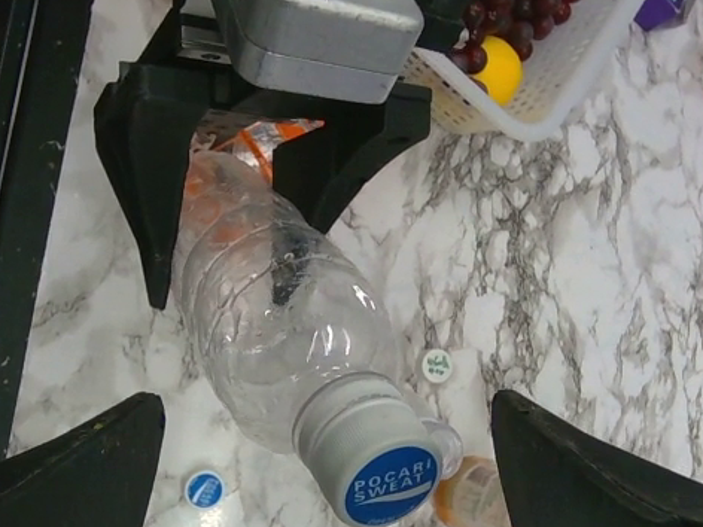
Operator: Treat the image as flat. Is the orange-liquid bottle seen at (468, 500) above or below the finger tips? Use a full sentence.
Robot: In the image, the orange-liquid bottle seen at (468, 500) is below the finger tips.
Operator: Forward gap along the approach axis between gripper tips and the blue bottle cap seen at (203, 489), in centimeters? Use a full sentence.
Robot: The forward offset of the blue bottle cap seen at (203, 489) from the gripper's fingertips along the approach axis is 10.3cm.
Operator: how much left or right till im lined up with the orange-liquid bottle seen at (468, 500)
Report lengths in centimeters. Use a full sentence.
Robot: I need to move sideways to line up with the orange-liquid bottle seen at (468, 500), and the move is 9.8cm to the right.
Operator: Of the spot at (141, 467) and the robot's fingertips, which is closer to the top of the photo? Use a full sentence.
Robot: The robot's fingertips are nearer the top of the photo than the spot at (141, 467).
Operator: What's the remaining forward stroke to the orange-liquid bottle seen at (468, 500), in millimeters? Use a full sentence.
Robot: Ignoring sideways offset, the orange-liquid bottle seen at (468, 500) is ahead of the fingertips along the approach axis by 103mm.
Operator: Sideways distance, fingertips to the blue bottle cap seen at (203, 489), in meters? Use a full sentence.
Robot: I need to move sideways to line up with the blue bottle cap seen at (203, 489), and the move is 0.097m to the left.
